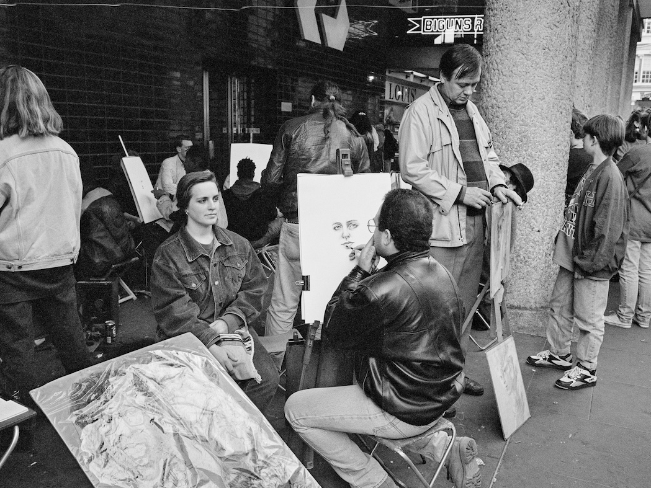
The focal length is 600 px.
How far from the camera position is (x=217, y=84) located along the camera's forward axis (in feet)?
26.3

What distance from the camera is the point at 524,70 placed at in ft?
16.3

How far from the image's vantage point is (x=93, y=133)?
234 inches

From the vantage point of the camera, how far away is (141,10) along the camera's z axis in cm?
640

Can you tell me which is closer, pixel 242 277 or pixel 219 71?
pixel 242 277

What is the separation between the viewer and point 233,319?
3067 mm

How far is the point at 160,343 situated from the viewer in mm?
2212

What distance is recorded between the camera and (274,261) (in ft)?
21.8

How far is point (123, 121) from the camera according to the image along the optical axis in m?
6.31

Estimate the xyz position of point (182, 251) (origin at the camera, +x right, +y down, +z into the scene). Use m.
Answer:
(-0.73, 0.04, 3.04)

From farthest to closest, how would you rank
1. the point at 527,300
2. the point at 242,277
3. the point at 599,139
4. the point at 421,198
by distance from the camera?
the point at 527,300 → the point at 599,139 → the point at 242,277 → the point at 421,198

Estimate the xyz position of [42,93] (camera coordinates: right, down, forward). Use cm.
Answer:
(-151, -80, 318)

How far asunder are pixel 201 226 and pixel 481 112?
3.10m

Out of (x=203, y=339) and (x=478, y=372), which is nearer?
(x=203, y=339)

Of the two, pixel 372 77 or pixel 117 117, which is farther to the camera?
pixel 372 77

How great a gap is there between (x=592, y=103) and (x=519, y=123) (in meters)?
5.42

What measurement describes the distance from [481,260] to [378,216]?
1.49 meters

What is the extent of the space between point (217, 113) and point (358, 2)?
325 centimetres

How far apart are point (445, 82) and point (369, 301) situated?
5.82ft

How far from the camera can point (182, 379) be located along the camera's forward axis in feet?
6.58

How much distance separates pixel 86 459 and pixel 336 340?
1109mm

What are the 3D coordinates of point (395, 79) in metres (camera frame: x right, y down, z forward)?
(1.50, -3.56, 12.95)

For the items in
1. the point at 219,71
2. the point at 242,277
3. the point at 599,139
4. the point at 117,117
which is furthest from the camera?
the point at 219,71
